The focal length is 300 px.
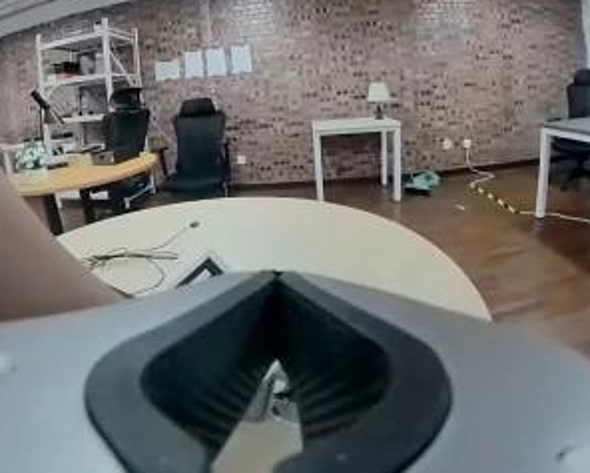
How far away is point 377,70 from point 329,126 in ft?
2.826

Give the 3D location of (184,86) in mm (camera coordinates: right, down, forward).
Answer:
(-1231, -1569, 2850)

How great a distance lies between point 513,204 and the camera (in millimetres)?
2431

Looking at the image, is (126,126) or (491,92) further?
(491,92)

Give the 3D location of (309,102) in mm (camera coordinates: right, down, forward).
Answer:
(169, -1372, 2906)

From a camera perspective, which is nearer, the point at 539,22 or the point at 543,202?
the point at 543,202

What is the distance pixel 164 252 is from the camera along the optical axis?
27.49 inches

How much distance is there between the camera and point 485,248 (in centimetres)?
199.3

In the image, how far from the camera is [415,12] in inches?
94.71

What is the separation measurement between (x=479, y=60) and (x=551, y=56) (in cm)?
104.7

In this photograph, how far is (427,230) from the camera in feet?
7.527

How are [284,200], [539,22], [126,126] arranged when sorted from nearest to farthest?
[284,200] < [126,126] < [539,22]

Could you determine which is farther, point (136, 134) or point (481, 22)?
point (481, 22)

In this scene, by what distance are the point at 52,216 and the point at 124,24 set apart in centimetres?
257.0

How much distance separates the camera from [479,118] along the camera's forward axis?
9.553ft

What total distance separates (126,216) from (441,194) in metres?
2.764

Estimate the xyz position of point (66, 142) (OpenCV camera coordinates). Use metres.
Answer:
(-2.662, -0.896, 2.846)

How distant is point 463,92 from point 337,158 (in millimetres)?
1592

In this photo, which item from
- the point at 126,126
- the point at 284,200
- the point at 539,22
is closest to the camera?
the point at 284,200

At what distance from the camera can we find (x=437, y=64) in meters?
2.658

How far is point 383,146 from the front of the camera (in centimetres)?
301.4

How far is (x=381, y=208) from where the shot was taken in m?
2.703

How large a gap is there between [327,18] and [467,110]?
1860mm
